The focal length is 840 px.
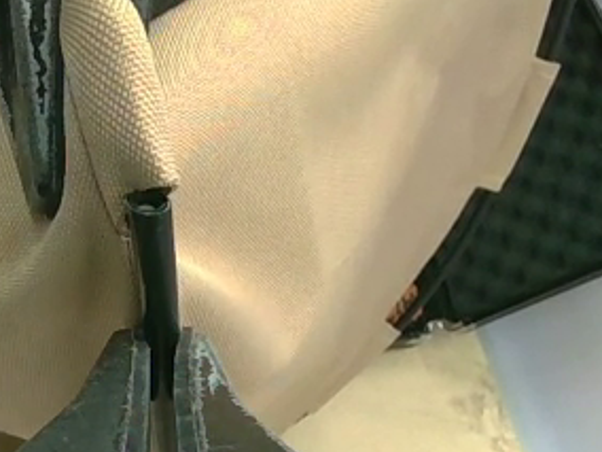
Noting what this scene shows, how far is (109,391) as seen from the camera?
108 mm

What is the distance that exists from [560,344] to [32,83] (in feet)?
2.262

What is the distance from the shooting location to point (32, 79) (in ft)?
0.407

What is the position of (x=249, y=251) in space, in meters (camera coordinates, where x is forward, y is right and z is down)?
(0.197, -0.013, 0.006)

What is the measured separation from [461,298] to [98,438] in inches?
25.31

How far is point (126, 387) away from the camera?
109 mm

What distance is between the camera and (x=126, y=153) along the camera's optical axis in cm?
11.7

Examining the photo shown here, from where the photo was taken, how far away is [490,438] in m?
0.728

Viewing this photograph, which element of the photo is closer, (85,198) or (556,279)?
(85,198)

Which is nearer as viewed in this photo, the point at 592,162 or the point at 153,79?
the point at 153,79

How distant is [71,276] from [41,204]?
1.7 cm

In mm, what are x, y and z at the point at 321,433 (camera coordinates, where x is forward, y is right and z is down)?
(639, 14, 158)

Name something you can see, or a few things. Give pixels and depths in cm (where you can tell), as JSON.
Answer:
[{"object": "pet tent", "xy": [325, 111]}, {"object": "open black case", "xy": [579, 175], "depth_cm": 67.9}, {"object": "thin black pole", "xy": [151, 270], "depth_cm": 12.6}]

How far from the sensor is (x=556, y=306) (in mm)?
756

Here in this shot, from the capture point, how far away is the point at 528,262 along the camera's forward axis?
0.690 meters

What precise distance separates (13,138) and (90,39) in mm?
33

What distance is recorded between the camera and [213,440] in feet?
0.303
